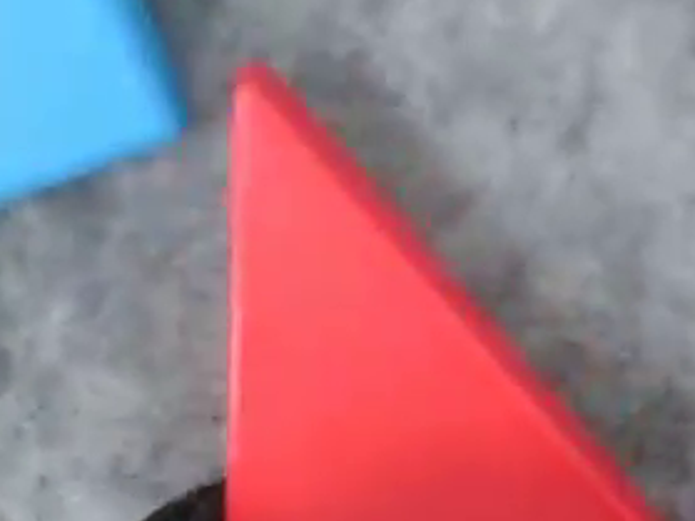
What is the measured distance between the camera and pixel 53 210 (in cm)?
11.4

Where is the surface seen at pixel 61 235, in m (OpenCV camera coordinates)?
(-0.028, -0.002, 0.115)

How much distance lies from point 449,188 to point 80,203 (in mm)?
36

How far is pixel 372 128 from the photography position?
0.357ft

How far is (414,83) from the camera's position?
10.6 centimetres

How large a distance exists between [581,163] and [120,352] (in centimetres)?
5.1

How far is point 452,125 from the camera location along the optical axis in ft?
0.353

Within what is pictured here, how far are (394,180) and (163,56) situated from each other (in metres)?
0.024

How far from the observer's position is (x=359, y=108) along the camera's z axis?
4.25 inches

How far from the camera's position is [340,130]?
0.109 meters

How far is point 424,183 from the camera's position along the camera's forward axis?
0.111 metres

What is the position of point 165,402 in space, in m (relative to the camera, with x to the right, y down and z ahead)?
(-0.019, 0.015, 0.122)

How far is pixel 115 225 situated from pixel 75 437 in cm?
2.6

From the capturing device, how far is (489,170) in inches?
4.29

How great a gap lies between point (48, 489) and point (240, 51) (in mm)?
54

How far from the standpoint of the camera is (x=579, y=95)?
0.105 m

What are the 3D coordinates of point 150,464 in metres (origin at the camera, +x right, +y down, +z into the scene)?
(-0.022, 0.023, 0.125)
